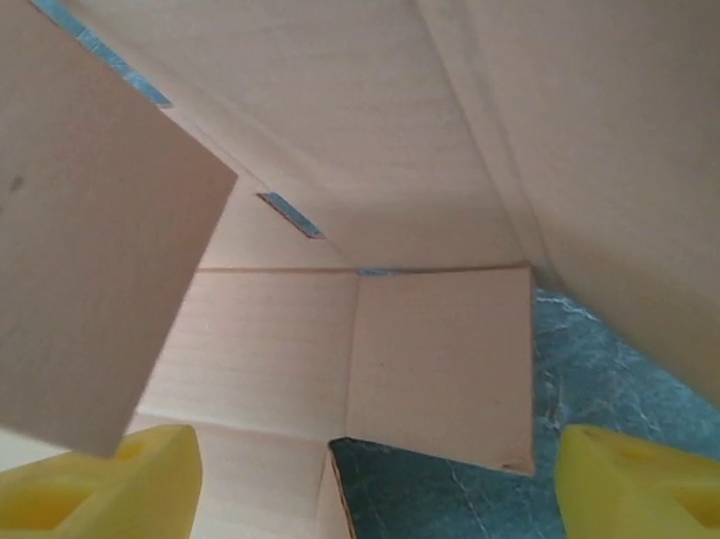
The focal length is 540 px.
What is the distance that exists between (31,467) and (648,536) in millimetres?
81

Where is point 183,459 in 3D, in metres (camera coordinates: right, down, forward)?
(-0.029, 0.031, 0.089)

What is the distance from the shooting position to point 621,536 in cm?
7.2

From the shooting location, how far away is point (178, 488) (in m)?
0.089

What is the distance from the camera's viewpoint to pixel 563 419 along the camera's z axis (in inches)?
4.83

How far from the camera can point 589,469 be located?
8.1cm

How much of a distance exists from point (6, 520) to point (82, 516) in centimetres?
1.4

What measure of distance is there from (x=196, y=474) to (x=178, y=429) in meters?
0.013

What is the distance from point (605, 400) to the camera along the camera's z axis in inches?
4.73

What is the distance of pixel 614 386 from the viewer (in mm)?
120

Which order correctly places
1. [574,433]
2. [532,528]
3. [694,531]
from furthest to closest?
[532,528] → [574,433] → [694,531]

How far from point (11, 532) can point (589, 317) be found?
112mm

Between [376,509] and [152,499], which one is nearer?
[152,499]

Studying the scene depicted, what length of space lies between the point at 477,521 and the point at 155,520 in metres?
0.076

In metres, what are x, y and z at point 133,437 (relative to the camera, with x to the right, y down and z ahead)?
(-0.036, 0.026, 0.087)

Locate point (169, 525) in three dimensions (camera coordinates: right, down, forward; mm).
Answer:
(-29, 39, 85)

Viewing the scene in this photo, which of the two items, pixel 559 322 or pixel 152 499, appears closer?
pixel 152 499

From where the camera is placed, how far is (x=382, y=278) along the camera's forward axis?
0.126 metres

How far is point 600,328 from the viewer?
123 millimetres

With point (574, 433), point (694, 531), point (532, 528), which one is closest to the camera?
point (694, 531)

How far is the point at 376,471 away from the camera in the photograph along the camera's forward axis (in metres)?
0.136

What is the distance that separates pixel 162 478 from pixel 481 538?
0.078m
